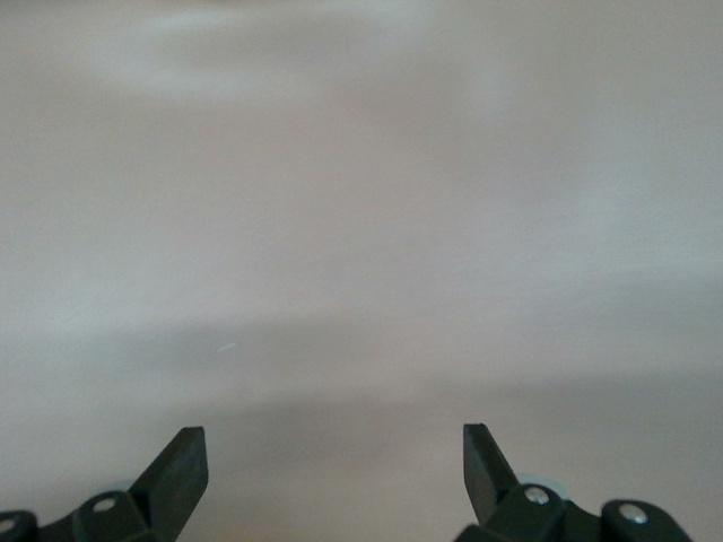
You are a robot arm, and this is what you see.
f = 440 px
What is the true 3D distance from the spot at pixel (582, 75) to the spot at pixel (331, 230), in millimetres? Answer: 194 millimetres
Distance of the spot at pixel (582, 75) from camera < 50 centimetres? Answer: yes
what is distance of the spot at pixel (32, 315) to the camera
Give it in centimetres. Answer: 29.8 centimetres
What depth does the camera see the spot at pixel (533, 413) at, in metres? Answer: 0.272 metres
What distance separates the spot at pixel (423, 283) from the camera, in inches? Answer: 11.2 inches
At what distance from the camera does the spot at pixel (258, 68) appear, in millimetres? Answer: 303 millimetres
